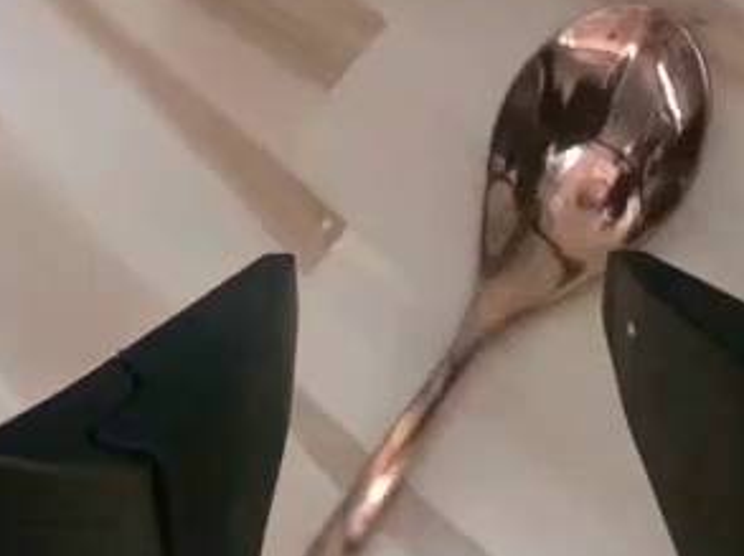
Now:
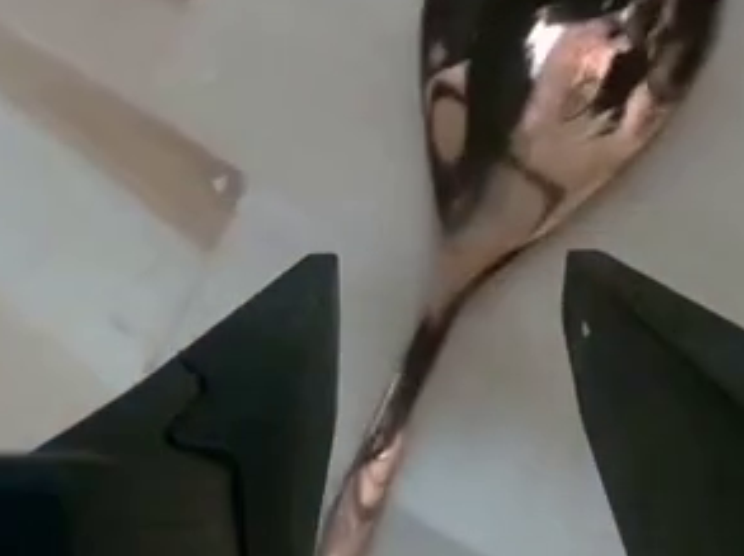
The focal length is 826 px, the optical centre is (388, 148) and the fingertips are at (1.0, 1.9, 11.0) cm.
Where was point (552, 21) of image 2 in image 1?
[577, 144]
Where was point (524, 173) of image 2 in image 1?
[547, 242]
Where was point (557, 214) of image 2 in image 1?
[571, 283]
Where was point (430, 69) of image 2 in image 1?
[491, 162]
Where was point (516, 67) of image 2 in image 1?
[549, 169]
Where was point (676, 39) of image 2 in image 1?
[663, 170]
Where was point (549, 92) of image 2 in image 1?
[570, 189]
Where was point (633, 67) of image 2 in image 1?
[631, 182]
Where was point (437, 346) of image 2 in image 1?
[463, 368]
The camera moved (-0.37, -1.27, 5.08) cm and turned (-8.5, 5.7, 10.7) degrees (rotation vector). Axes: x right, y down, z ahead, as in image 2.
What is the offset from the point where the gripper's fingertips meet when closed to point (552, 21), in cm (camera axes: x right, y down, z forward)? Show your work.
In image 1: (577, 144)
Lens distortion: small
With the camera's turn undone = (577, 144) rotated by (8.5, -5.7, -10.7) degrees = (479, -5)
Shift in x = 479 - 552 = -73 px
Pixels from centre = 479 - 388 = 91 px
Depth = (focal length * move right - pixels from centre * move ahead) / shift = (826 * (-0.37) - 91 * 5.08) / (-73) = (-305.62 - 462.28) / (-73) = -767.9 / (-73) = 10.5 cm
Right of the camera = (x - centre x) * depth / focal length = (552 - 388) * 10.5 / 826 = 2.1 cm
Down from the camera = (y - centre y) * depth / focal length = (21 - 148) * 10.5 / 826 = -1.6 cm
Offset = (right, down, depth) - fingertips = (2.1, -1.6, 10.5) - (1.0, 1.9, 11.0) = (1.1, -3.5, -0.5) cm
Would the fingertips close on that exact spot? no
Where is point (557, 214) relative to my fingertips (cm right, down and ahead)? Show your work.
In image 1: (571, 283)
Lens distortion: small
With the camera's turn undone = (571, 283) rotated by (8.5, -5.7, -10.7) degrees = (495, 131)
Shift in y = 131 - 214 = -83 px
Pixels from centre = 131 - 148 = -17 px
Depth = (focal length * move down - pixels from centre * move ahead) / shift = (826 * (-1.27) - (-17) * 5.08) / (-83) = (-1049.02 - (-86.36)) / (-83) = -962.66 / (-83) = 11.6 cm
Right of the camera = (x - centre x) * depth / focal length = (557 - 388) * 11.6 / 826 = 2.4 cm
Down from the camera = (y - centre y) * depth / focal length = (214 - 148) * 11.6 / 826 = 0.9 cm
Offset = (right, down, depth) - fingertips = (2.4, 0.9, 11.6) - (1.0, 1.9, 11.0) = (1.4, -1.0, 0.6) cm
Would the fingertips close on that exact spot? maybe
